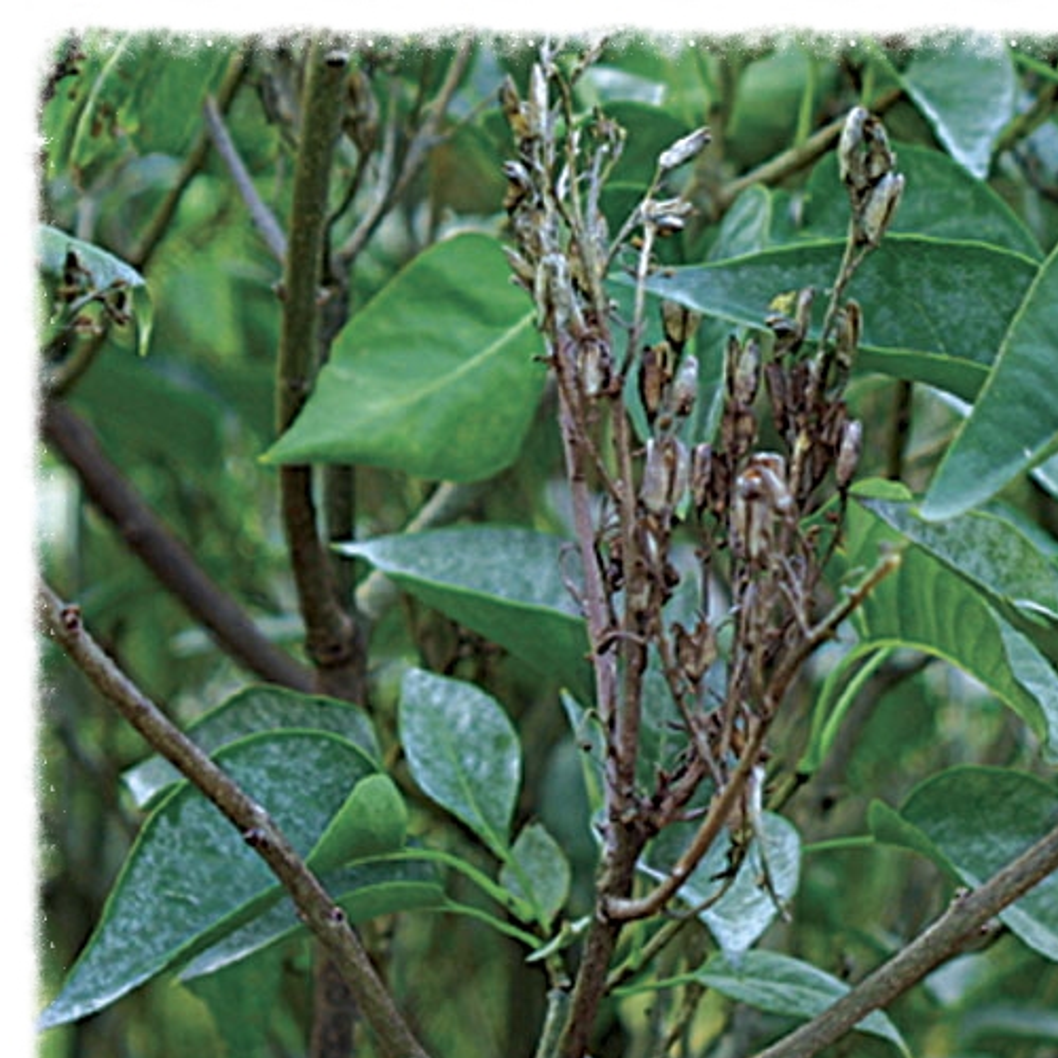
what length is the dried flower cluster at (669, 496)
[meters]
Around 0.139 m.

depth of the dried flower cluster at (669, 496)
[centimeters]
Around 50.9 cm.

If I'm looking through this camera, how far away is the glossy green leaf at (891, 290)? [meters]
Around 0.581 m.

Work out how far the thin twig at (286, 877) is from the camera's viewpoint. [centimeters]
Around 56.2 cm.

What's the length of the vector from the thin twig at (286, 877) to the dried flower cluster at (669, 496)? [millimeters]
Around 113 mm.

